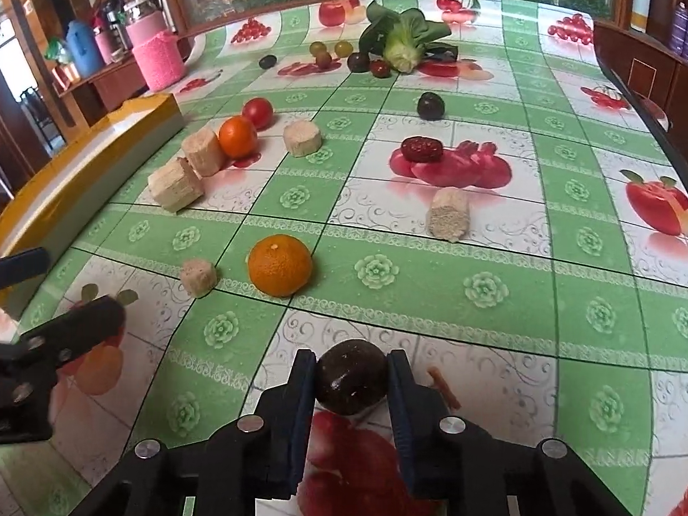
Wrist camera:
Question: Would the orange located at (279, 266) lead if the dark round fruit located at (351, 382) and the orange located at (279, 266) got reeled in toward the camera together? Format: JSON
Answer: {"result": "no"}

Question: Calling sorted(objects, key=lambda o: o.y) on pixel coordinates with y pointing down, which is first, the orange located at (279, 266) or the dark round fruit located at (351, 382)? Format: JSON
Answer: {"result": "the orange"}

